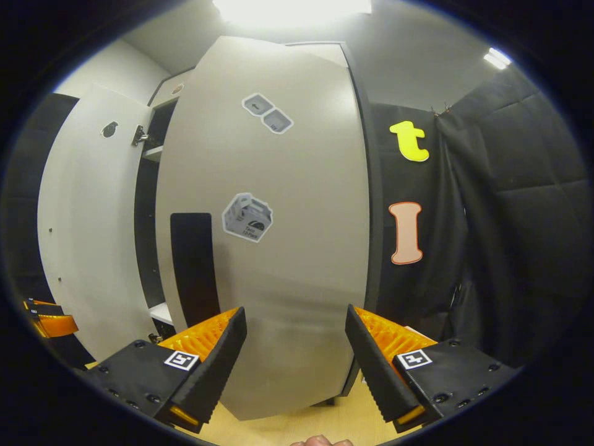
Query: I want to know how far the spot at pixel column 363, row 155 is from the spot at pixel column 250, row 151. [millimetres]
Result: around 144 mm
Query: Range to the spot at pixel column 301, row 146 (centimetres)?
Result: around 22.7 cm
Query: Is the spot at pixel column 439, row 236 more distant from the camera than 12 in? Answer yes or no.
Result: yes
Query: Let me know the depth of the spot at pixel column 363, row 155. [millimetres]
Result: around 232 mm
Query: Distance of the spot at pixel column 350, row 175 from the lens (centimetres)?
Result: around 23.1 cm
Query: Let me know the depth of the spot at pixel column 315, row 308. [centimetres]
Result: around 23.0 cm
